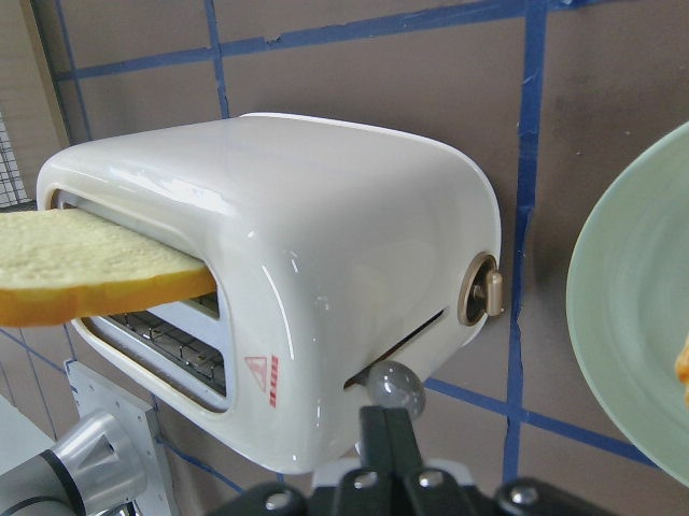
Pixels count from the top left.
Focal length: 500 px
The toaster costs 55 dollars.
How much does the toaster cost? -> 55 dollars
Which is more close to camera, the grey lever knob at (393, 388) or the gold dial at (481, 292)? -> the grey lever knob
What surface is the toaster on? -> It is on a brown surface marked with a grid of blue tape.
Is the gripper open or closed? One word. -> Closed
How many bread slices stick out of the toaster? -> One bread slice sticks out of the toaster.
